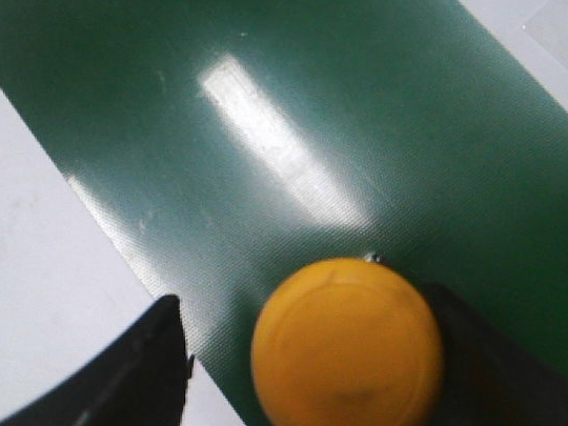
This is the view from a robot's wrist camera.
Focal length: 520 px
Question: Depth-wise, which is further back, the spot at column 79, row 274 or the spot at column 446, row 272?
Answer: The spot at column 79, row 274, I'd say.

Question: Farther one, the spot at column 15, row 149 or the spot at column 540, row 231?
Answer: The spot at column 15, row 149 lies farther out.

Question: What's the camera's distance to the spot at column 254, row 40?
Answer: That's 188 millimetres.

Question: Depth estimate for the spot at column 171, row 308, please.
Answer: It's 121 millimetres away.

Question: Give me the depth of the spot at column 125, row 43.
Answer: It's 194 millimetres away.

Question: Between the spot at column 171, row 308 and the spot at column 15, row 149, what's the distance?
Answer: Roughly 199 millimetres.

